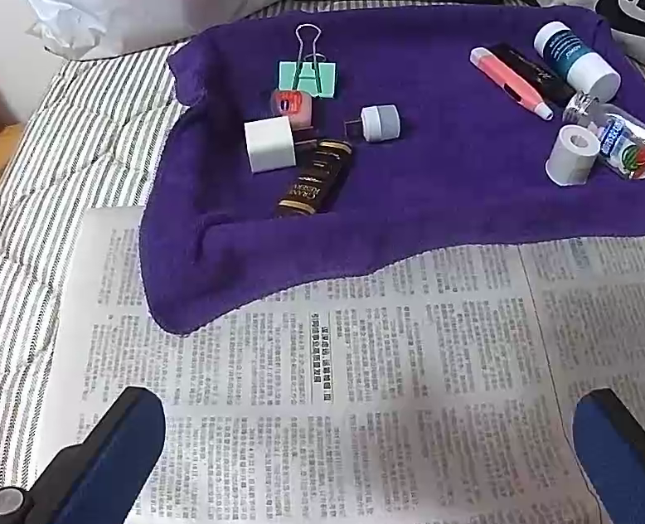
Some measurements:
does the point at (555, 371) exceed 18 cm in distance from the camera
Yes
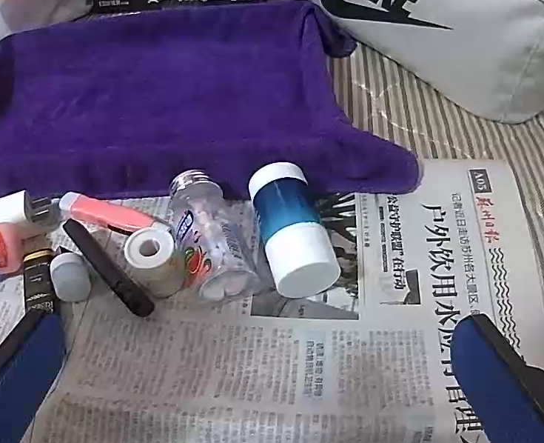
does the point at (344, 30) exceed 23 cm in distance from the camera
Yes
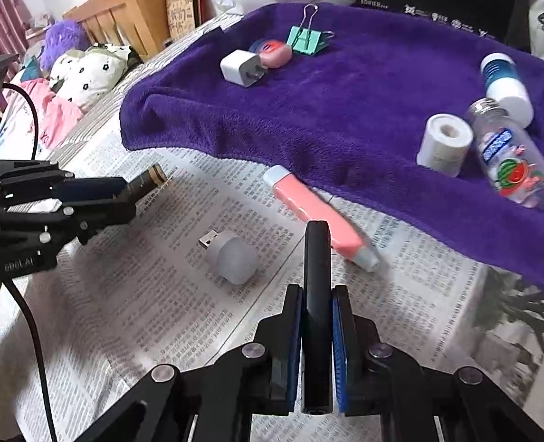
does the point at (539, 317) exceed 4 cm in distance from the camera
Yes
